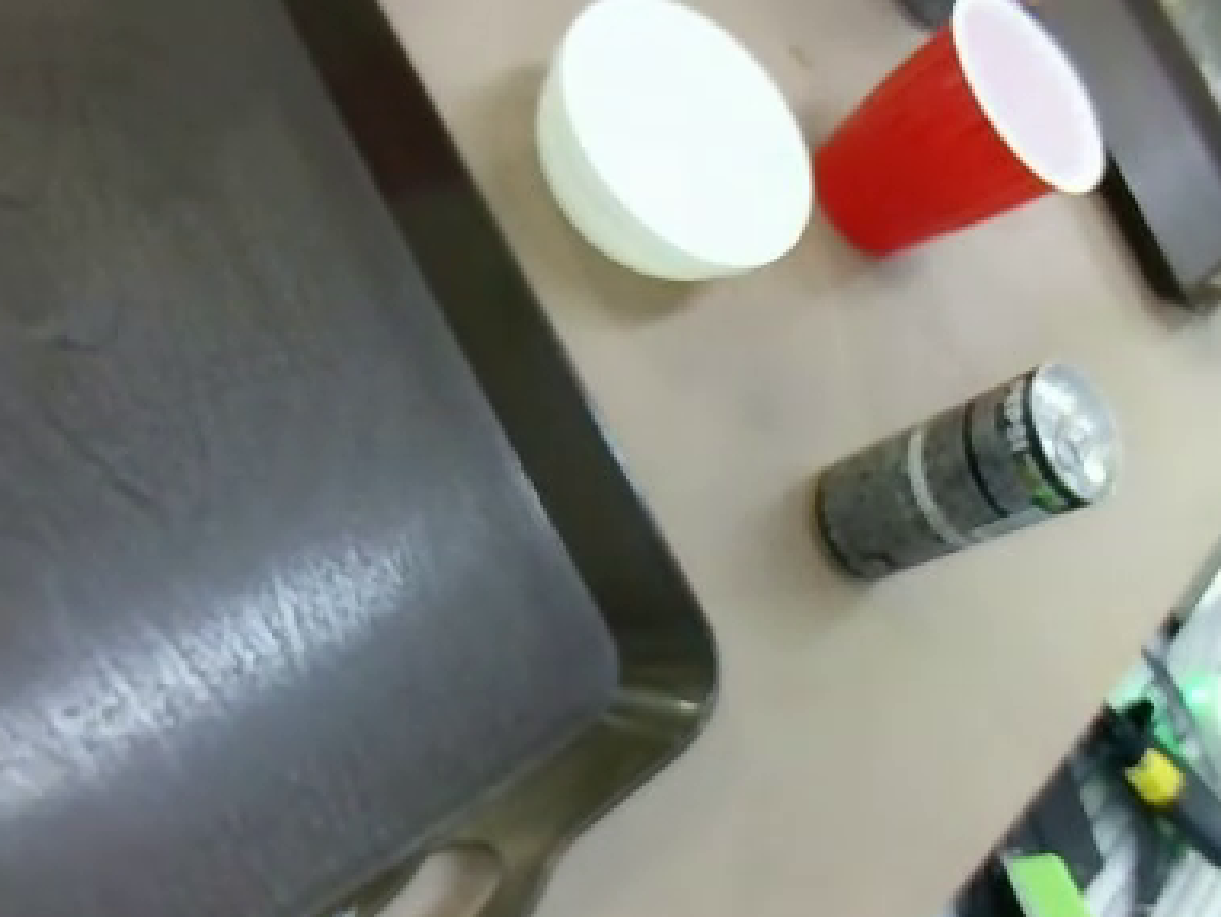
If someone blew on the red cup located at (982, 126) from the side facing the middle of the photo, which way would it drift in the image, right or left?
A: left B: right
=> B
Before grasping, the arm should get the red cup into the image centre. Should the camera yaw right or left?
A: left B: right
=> B
